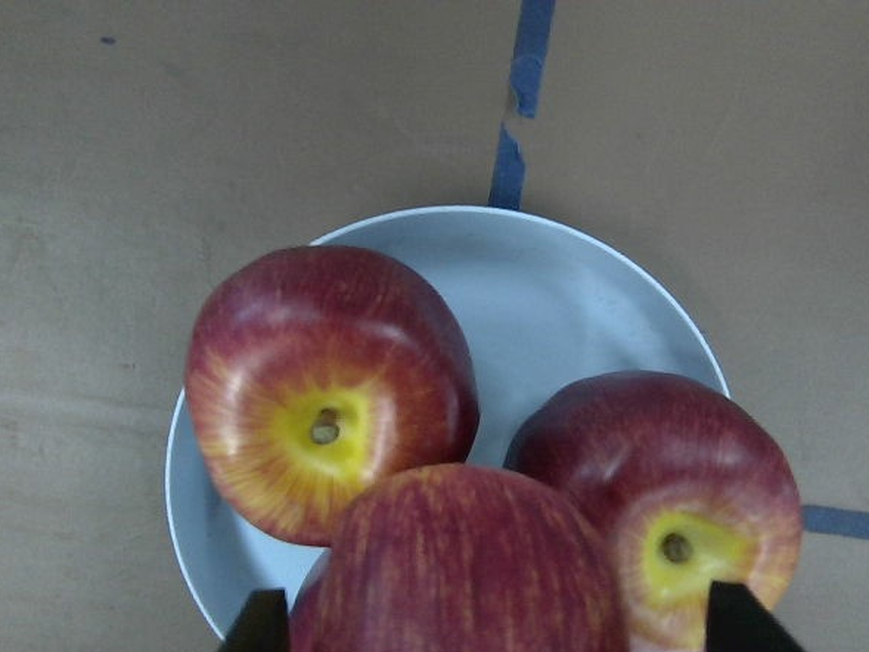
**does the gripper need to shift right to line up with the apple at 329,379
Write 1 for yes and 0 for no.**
0

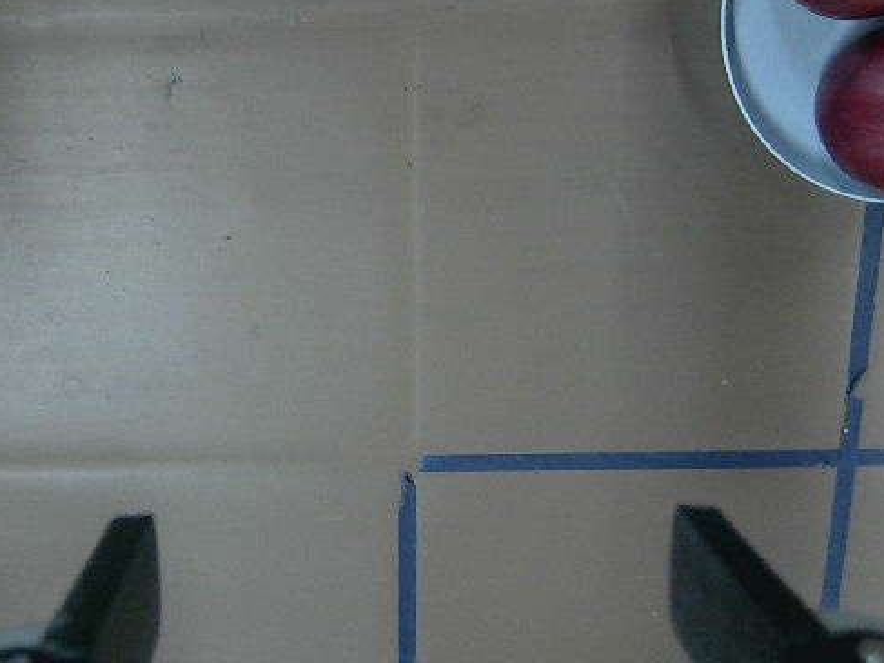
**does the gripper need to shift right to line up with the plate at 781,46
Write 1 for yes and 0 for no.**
1

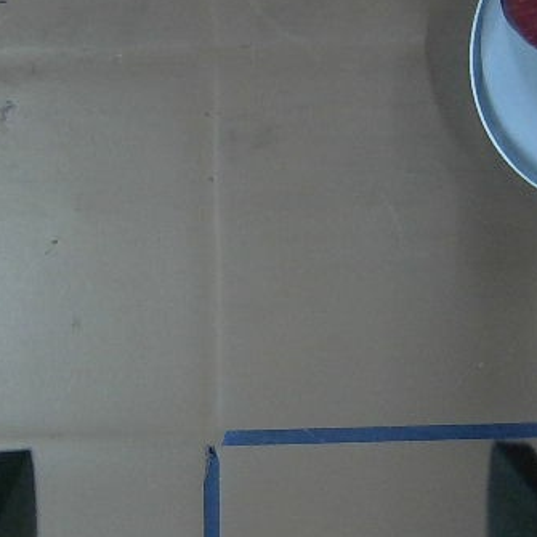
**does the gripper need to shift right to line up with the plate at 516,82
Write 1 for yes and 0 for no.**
1

